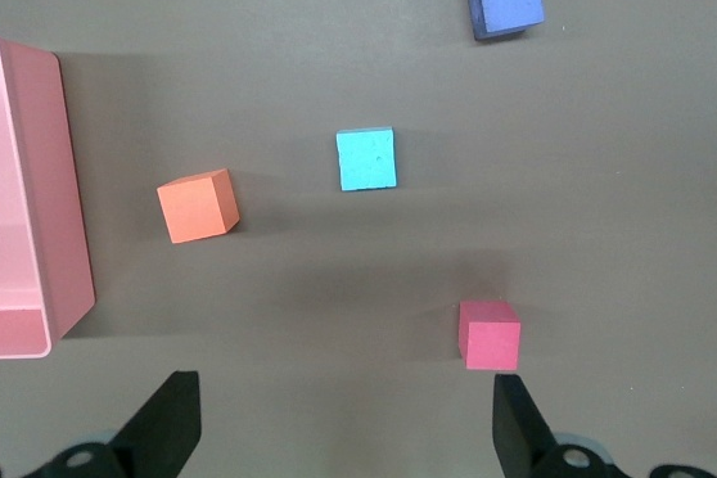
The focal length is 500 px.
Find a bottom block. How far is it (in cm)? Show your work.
Pixel: (488, 323)
Edges: (489, 301), (489, 369)
Size in pixels = 369 - 301 = 68 px
True size ~ 7.8 cm
Depth = focal length * true size / size in pixels = 500 * 7.8 / 68 = 57.4 cm
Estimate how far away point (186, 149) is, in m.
0.568
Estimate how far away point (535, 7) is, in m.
0.483
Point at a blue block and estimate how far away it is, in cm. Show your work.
Pixel: (366, 149)
Edges: (364, 128), (368, 187)
Size in pixels = sqrt((368 - 364)**2 + (187 - 128)**2) = 59 px
True size ~ 6.1 cm
Depth = focal length * true size / size in pixels = 500 * 6.1 / 59 = 51.7 cm
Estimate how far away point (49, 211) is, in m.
0.510
